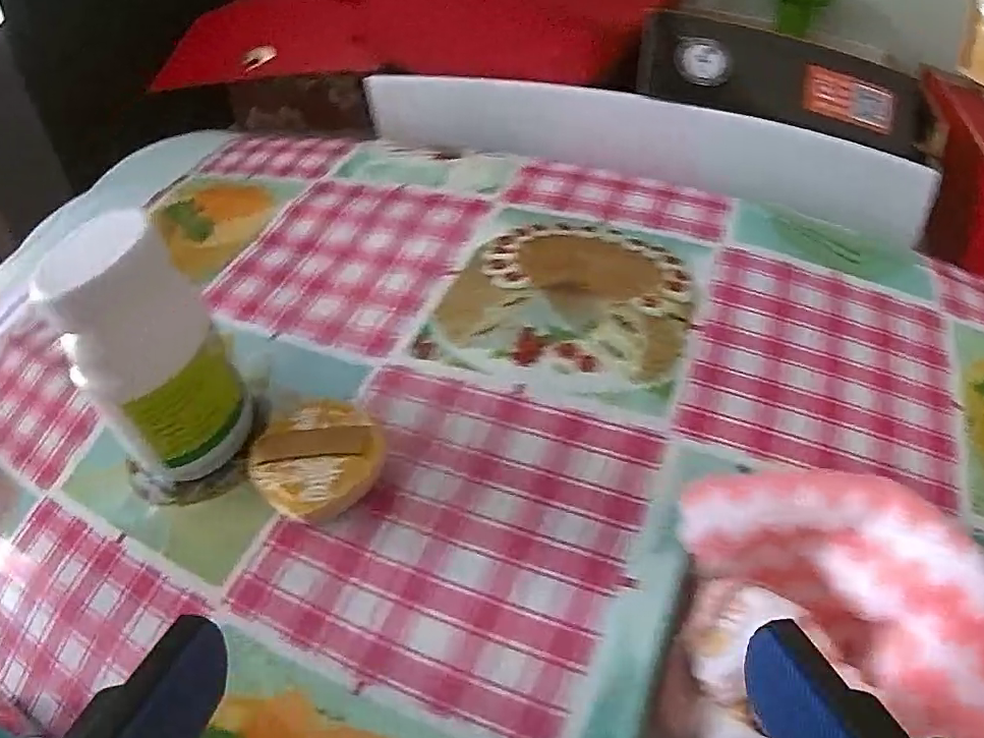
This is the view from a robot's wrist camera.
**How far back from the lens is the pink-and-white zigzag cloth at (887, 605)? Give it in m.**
0.126 meters

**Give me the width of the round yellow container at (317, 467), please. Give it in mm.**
49 millimeters

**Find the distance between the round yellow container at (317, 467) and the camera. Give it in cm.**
21.7 centimeters

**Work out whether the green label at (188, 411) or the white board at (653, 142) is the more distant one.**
the white board

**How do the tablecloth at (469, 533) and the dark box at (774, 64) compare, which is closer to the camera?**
the tablecloth

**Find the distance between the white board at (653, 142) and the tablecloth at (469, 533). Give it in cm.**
29.1 centimeters

